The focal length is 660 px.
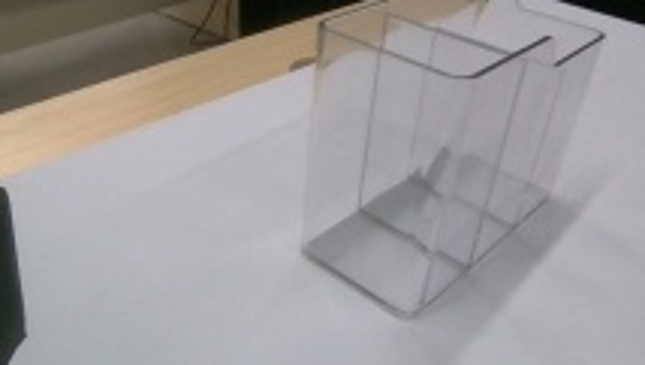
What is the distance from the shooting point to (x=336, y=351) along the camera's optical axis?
0.775 feet

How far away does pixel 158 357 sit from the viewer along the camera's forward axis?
0.225 meters

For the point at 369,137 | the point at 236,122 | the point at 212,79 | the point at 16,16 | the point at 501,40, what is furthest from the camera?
the point at 16,16

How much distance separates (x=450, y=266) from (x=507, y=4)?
0.431 ft

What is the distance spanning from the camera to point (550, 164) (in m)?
0.304

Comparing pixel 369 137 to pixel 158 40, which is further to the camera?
pixel 158 40

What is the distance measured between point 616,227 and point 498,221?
0.074 meters

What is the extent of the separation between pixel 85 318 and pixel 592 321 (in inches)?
7.60

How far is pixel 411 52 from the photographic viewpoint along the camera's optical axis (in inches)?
10.06

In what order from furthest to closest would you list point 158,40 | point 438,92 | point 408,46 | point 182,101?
point 158,40, point 182,101, point 408,46, point 438,92

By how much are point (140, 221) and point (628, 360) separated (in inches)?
7.94

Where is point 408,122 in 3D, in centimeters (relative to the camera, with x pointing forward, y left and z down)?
(22.1, -2.8, -2.0)

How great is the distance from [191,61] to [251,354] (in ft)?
0.988

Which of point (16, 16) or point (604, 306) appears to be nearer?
point (604, 306)

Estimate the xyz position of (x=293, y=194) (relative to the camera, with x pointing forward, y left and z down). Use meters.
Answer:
(0.314, 0.014, 0.006)

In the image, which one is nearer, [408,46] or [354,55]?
[354,55]

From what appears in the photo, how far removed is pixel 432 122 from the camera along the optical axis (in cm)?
21.6

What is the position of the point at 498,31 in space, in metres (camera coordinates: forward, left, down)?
(0.314, -0.082, -0.071)

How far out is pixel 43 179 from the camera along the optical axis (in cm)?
30.6

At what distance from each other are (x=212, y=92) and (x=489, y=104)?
26.3 centimetres

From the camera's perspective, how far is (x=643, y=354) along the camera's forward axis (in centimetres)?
25.0

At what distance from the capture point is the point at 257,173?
0.328 metres

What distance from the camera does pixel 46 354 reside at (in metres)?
0.221
